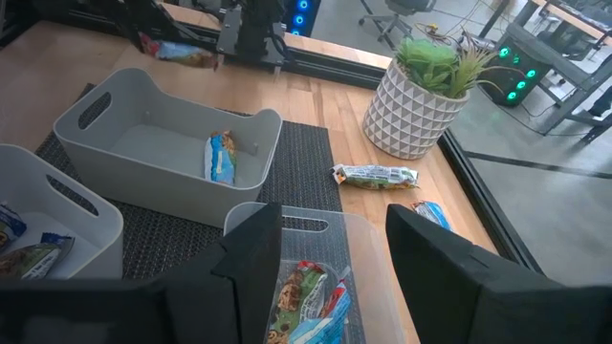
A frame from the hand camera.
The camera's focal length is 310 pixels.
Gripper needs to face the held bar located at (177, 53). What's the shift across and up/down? Shift 19.3 cm left and 6.0 cm up.
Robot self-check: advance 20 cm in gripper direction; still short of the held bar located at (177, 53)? yes
